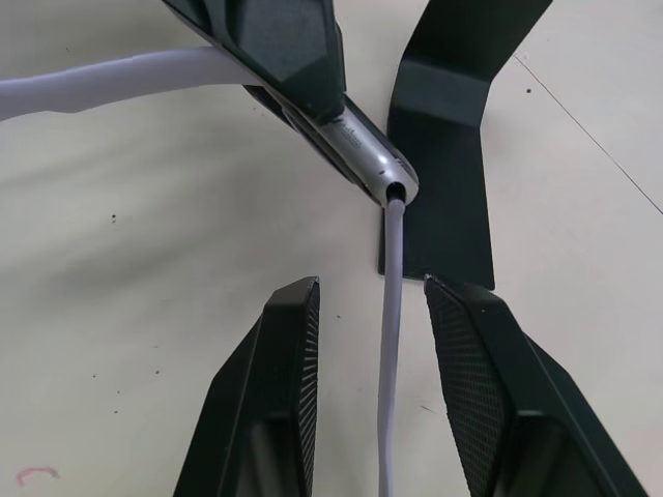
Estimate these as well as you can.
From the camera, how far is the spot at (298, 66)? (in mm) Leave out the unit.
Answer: 63
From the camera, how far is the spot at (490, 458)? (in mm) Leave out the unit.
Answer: 64
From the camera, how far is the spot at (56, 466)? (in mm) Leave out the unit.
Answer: 123
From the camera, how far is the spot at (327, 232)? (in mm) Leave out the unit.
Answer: 180
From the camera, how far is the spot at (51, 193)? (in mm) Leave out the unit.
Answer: 157
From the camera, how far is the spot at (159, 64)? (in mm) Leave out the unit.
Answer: 76
